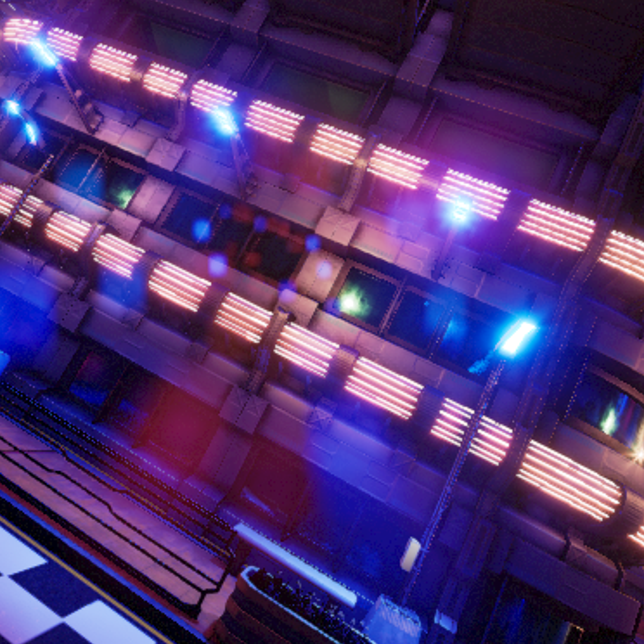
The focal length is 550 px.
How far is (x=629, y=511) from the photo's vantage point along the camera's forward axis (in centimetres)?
1114

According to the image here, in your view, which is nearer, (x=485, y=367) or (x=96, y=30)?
(x=485, y=367)

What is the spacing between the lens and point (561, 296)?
481 inches

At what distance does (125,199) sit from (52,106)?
3.62 meters

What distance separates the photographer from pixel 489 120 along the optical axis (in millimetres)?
13847

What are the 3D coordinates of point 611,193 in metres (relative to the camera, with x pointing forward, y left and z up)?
(12.48, -6.28, 2.90)

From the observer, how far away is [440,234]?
13054 mm

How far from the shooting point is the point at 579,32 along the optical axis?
37.5ft

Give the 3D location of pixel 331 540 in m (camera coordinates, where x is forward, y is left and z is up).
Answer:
(12.43, -0.13, -4.51)

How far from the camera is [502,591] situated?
11.5 meters

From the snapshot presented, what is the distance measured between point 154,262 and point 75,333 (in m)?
2.79

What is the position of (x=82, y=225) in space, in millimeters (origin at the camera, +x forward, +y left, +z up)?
(12782, 5842, 2359)

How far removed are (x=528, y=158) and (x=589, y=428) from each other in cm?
641

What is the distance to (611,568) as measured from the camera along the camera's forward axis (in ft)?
41.1

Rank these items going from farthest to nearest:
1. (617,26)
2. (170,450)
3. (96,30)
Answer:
(96,30)
(170,450)
(617,26)

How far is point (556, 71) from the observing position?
41.6ft

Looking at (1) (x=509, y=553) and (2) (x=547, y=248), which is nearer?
(1) (x=509, y=553)

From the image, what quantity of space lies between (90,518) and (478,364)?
847 centimetres

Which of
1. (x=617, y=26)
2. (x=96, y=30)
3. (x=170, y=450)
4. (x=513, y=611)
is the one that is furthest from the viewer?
(x=96, y=30)

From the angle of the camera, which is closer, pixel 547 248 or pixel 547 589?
pixel 547 589

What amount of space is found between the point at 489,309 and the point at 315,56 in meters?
8.10

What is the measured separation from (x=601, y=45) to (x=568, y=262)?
15.0ft

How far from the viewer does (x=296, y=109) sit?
13931mm
